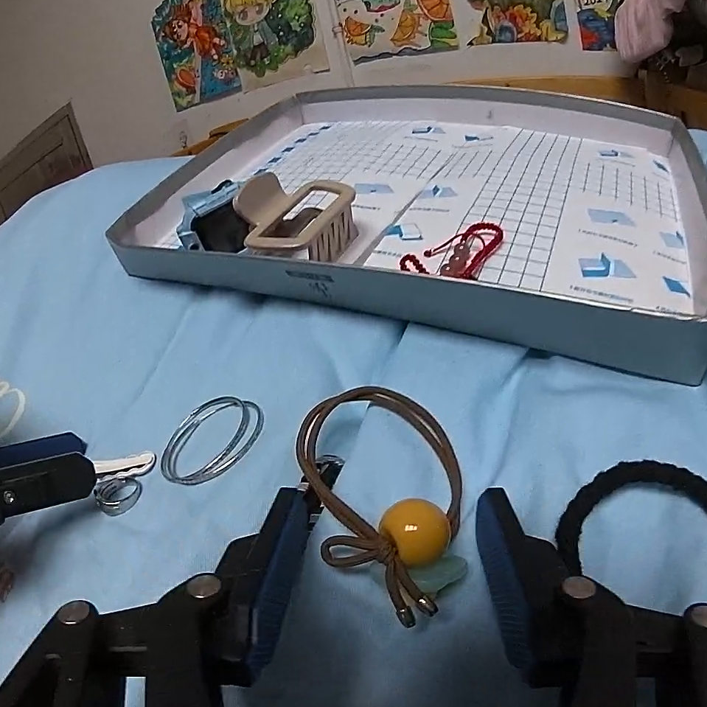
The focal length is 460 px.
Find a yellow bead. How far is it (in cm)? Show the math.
Pixel: (413, 523)
Endpoints: (396, 546), (443, 511)
Size in pixels = sqrt((443 - 396)^2 + (546 - 511)^2) = 59 px
Real size ≈ 1.5 cm
Depth = focal length * real size / size in pixels = 460 * 1.5 / 59 = 11.7 cm
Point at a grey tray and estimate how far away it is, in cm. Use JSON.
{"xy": [655, 343], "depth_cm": 13.5}
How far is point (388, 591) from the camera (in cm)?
10.6
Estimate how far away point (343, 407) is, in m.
0.17
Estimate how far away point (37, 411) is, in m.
0.20
